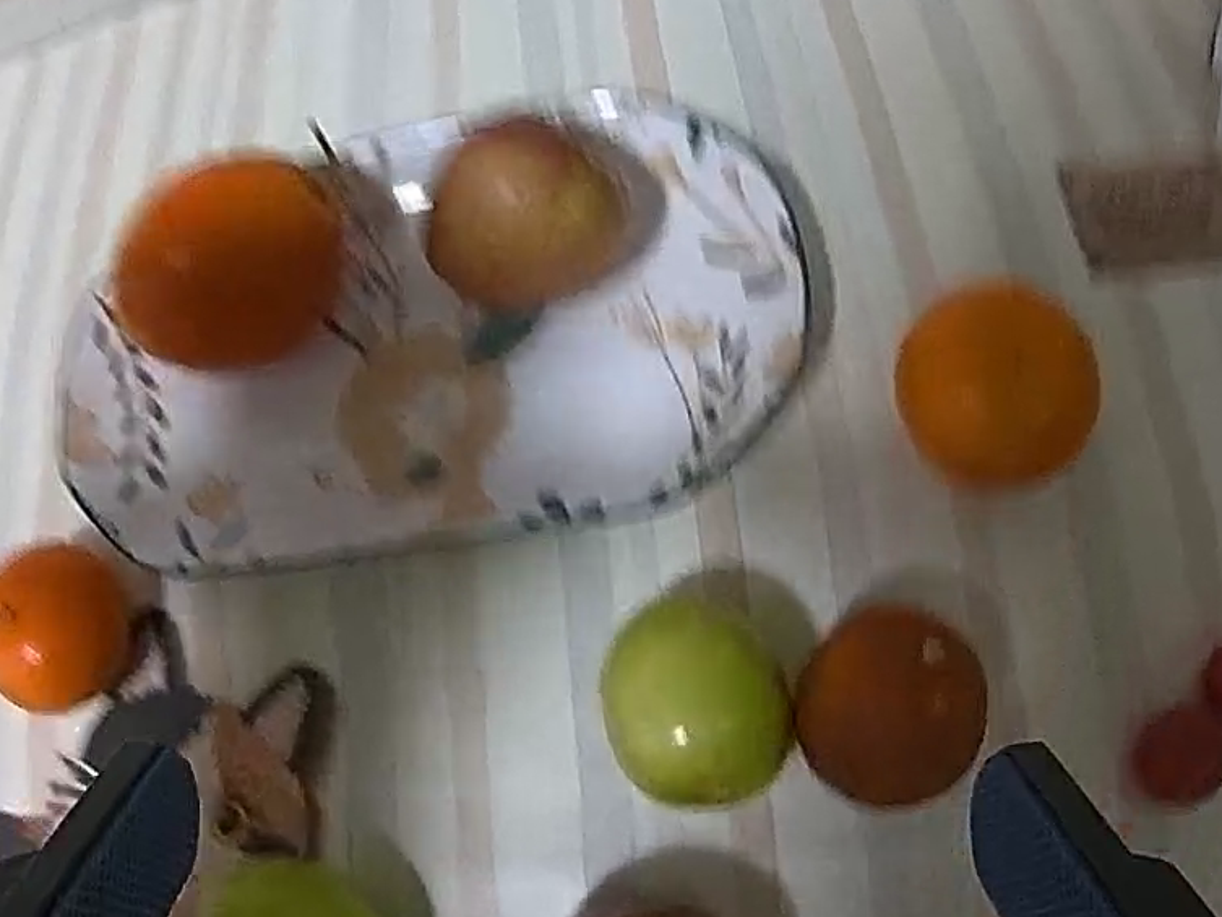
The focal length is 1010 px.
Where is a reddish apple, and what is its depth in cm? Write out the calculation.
Location: (526, 210)
Edges: (430, 215), (632, 215)
Size in the image = 632 - 430 = 202 px
True size ≈ 6.3 cm
Depth = focal length × true size / size in the image = 1010 × 6.3 / 202 = 31.5 cm
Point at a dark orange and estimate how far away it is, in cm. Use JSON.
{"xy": [893, 705], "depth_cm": 24.4}
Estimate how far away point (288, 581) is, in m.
0.340
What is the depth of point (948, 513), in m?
0.306
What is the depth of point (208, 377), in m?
0.365
